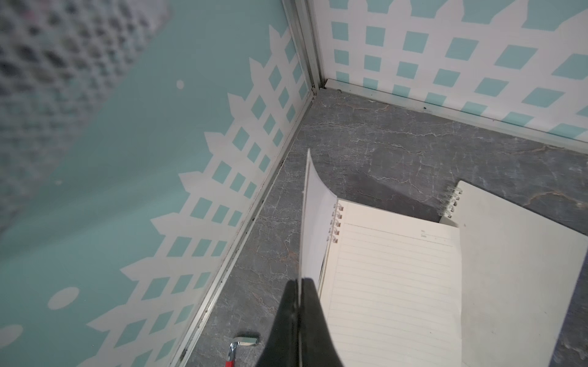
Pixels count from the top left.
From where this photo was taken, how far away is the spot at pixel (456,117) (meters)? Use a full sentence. The z-distance from the camera to the spot at pixel (456,117) is 0.348 m.
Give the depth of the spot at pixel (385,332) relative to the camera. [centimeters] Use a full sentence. The spot at pixel (385,332) has a depth from the camera of 27.2 cm.
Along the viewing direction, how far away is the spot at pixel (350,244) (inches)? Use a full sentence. The depth of the spot at pixel (350,244) is 12.4 in.
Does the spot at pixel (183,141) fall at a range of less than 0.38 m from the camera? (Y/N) Y
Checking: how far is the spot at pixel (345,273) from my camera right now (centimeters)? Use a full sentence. In this image, the depth of the spot at pixel (345,273) is roughly 30.2 cm.
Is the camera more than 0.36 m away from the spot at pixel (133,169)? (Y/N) N
